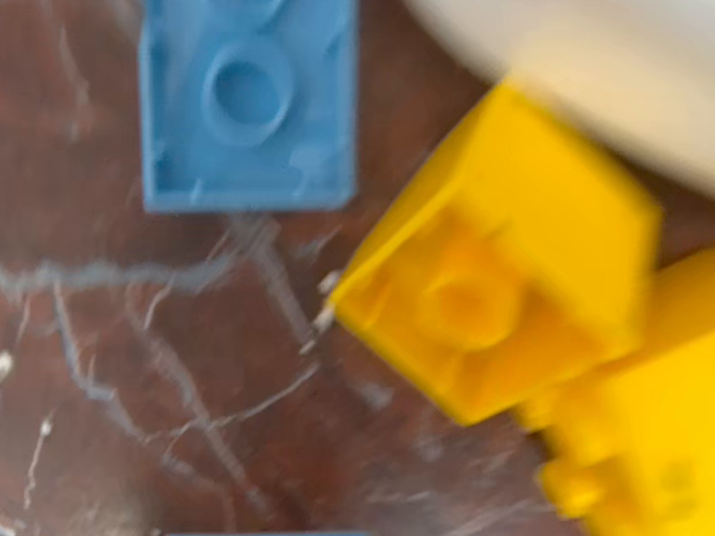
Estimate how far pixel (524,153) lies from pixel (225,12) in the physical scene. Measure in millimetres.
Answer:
approx. 48 millimetres
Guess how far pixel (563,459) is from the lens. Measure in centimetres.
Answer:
approx. 10.9 centimetres
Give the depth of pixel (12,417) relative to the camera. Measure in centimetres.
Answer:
approx. 10.3 centimetres
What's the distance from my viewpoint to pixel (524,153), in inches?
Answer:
approx. 3.6 inches
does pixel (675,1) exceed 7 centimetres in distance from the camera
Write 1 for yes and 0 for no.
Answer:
1
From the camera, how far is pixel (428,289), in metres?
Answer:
approx. 0.094 metres
